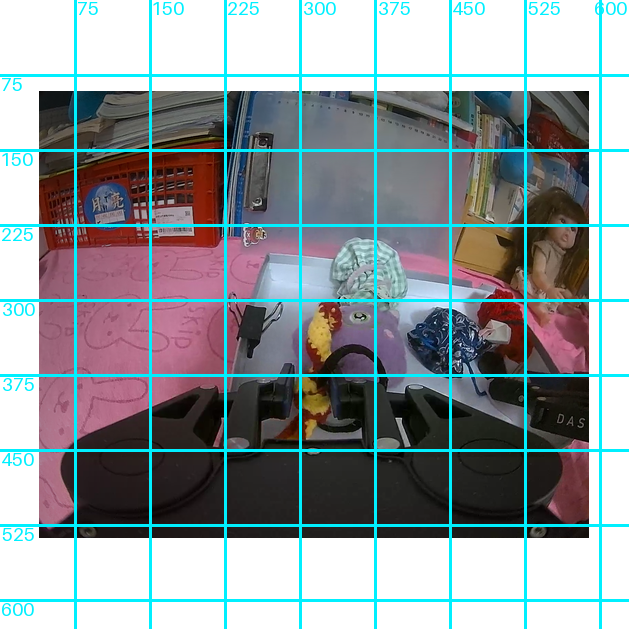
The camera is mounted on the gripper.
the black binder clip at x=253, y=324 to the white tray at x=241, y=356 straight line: 2.4cm.
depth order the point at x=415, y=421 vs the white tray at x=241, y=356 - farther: The white tray at x=241, y=356.
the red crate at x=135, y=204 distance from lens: 27.7cm.
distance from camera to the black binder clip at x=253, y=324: 16.9cm.
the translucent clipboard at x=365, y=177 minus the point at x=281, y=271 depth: 4.8cm.
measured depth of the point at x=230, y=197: 31.3cm.
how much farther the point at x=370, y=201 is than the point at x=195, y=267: 4.7cm.
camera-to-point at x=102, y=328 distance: 17.8cm.
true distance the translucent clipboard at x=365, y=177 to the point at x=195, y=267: 24.5cm.
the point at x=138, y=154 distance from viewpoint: 22.6cm.
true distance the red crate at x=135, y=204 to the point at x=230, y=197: 14.5cm.
